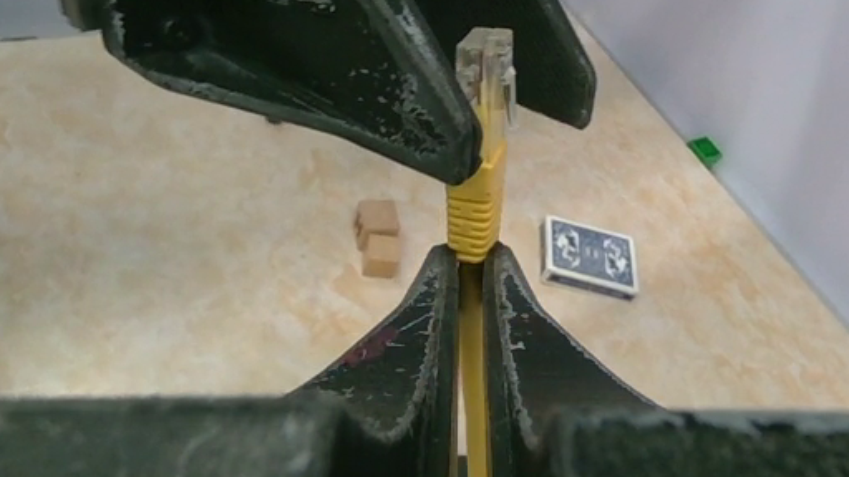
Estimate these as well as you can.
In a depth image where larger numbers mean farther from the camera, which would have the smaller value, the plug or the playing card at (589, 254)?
the plug
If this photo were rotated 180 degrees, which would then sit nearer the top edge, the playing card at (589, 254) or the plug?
the playing card
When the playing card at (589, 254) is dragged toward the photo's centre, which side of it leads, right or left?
left
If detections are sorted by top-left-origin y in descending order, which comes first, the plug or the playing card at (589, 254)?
the playing card
